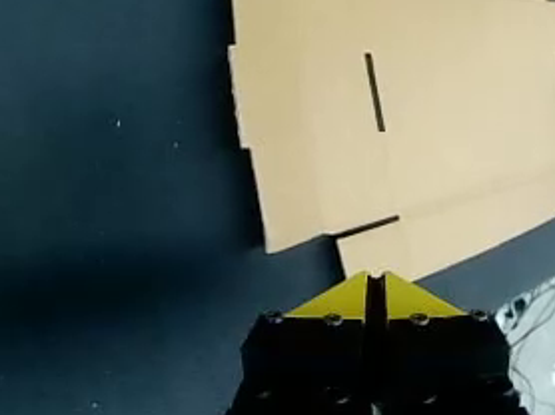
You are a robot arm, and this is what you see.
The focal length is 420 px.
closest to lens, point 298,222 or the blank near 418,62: point 298,222
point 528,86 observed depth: 25 cm
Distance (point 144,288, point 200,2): 13 cm
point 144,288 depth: 18 cm
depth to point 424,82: 22 cm
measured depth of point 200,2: 18 cm
